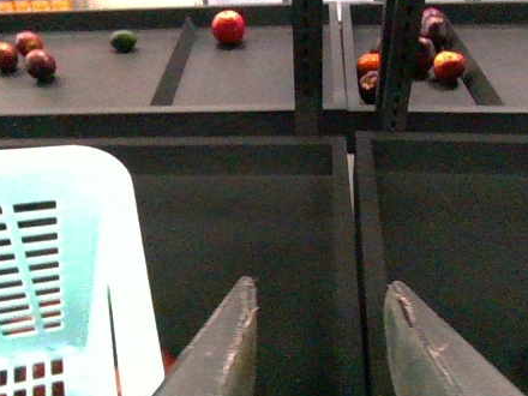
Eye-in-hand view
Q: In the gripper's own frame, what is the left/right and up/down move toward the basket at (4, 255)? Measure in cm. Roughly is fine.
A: The sideways and vertical offset from the gripper's axis to the basket at (4, 255) is 22 centimeters left and 15 centimeters down.
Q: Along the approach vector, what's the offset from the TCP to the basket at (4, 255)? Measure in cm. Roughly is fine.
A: The fingertips would come level with the basket at (4, 255) after a forward move of 21 centimeters.
